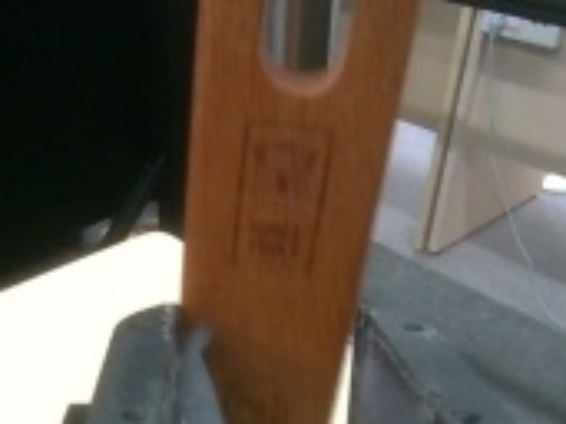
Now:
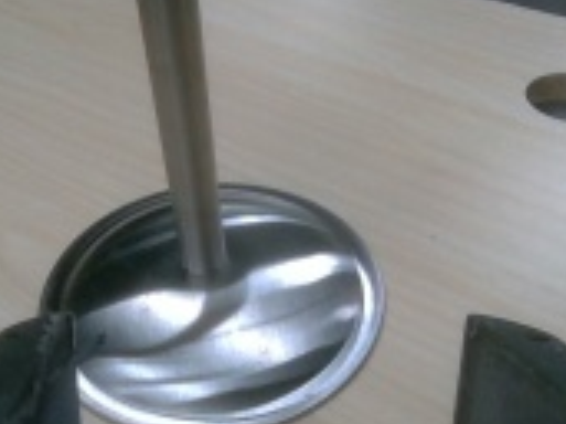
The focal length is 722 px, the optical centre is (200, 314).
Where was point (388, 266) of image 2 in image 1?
out of view
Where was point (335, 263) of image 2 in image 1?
out of view
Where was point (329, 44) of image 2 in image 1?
out of view
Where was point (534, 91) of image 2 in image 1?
out of view
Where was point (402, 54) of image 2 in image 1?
out of view
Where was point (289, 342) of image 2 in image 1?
out of view
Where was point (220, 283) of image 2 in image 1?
out of view
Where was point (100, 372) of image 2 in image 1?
out of view
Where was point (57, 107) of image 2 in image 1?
out of view
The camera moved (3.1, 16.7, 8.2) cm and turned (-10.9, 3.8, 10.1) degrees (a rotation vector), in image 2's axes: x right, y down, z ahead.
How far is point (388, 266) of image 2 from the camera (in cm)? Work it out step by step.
Same point in image 1: out of view, so can't triangulate
Estimated depth ≈ 31.7 cm
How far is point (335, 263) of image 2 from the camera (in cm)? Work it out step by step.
Same point in image 1: out of view, so can't triangulate
Estimated depth ≈ 31.2 cm
